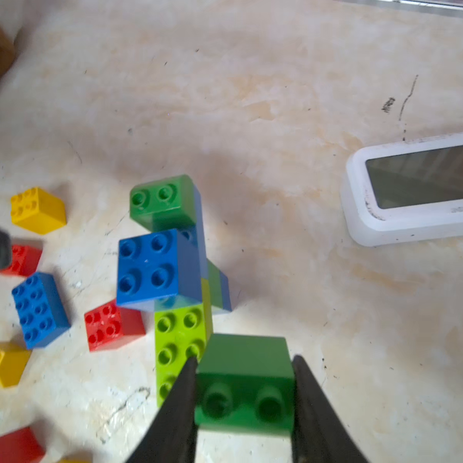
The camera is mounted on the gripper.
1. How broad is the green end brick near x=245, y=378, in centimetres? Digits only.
3.1
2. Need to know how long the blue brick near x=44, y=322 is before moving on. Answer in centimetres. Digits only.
6.7
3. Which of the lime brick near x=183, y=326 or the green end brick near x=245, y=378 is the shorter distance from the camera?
green end brick
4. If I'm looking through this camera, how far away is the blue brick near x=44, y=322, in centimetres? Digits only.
24.9
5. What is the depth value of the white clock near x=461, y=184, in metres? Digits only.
0.202
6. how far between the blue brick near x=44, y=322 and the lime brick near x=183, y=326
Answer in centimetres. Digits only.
18.7
